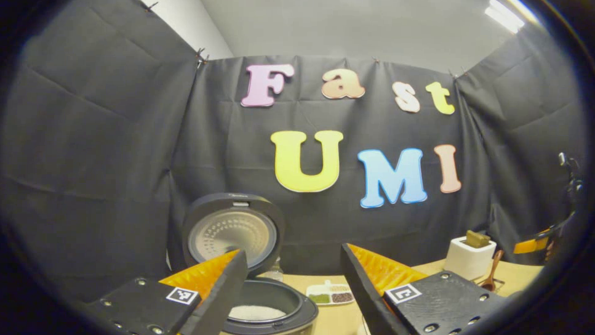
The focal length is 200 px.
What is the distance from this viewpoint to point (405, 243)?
2.850ft

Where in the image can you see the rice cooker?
[267,327]

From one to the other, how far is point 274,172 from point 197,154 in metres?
0.416

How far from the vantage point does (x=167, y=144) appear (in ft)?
2.804

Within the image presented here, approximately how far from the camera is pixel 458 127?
1.010 metres

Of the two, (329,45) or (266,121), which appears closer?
(266,121)

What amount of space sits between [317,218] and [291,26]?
8.320ft

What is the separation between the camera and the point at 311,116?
1.024 m

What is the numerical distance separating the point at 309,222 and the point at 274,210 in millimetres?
489

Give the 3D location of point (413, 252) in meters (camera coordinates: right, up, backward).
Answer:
(0.643, -0.546, -0.857)

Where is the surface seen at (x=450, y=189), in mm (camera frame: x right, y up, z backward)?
(925, -171, -915)

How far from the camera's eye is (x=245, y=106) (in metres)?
1.032

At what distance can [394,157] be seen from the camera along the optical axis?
95.8 cm

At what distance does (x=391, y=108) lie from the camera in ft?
3.391

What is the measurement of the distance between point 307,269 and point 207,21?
301.8 centimetres

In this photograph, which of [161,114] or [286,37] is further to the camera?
[286,37]

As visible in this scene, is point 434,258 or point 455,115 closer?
point 434,258

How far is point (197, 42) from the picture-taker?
153.8cm
